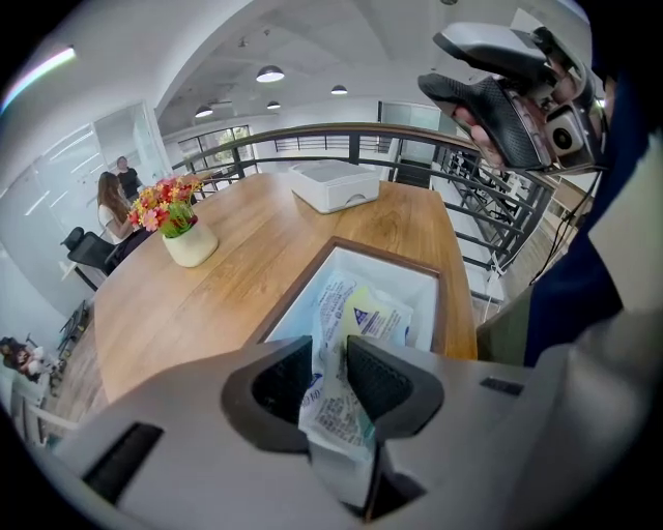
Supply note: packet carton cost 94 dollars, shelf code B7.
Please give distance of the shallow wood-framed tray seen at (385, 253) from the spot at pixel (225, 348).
~238 mm
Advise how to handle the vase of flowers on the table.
Grip gently and keep it upright
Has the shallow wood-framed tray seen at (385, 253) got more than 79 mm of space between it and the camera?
Yep.
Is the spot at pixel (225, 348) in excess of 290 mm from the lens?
Nope.
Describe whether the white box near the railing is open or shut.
The white box is shut.
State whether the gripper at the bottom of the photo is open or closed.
Closed on a packet
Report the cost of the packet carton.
94 dollars
